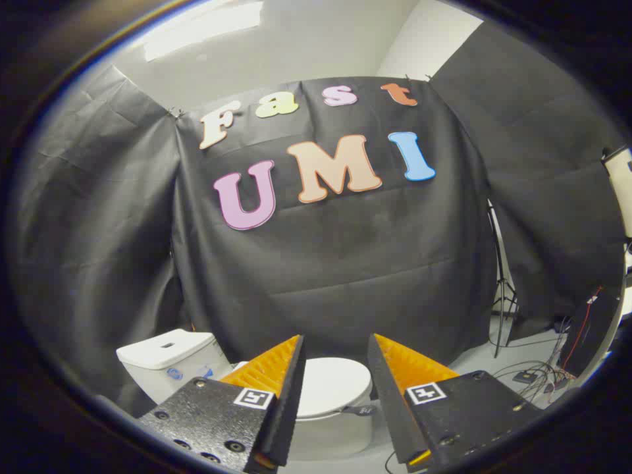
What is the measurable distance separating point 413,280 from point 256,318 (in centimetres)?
68.3

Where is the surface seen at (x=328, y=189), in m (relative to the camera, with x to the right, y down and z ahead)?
(0.049, -0.216, 0.829)

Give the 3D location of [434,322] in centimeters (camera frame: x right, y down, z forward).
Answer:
(52.5, 44.6, 77.0)

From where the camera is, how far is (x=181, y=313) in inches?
33.50

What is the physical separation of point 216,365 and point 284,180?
0.779 metres

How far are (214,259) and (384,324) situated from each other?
2.599 ft

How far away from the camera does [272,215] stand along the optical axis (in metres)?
0.837

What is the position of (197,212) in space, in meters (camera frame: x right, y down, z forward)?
(-0.558, -0.130, 0.872)

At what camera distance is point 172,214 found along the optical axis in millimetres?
888

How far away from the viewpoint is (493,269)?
870 millimetres

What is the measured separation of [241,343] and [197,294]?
0.330 m

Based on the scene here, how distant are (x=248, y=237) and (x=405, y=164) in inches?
29.84

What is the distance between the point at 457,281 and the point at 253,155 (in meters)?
1.128

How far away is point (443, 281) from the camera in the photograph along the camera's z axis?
0.774m

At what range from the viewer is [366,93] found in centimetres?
86.1

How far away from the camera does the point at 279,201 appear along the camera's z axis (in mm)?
837

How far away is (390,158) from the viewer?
82.5 cm

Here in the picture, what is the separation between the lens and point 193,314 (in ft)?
2.733
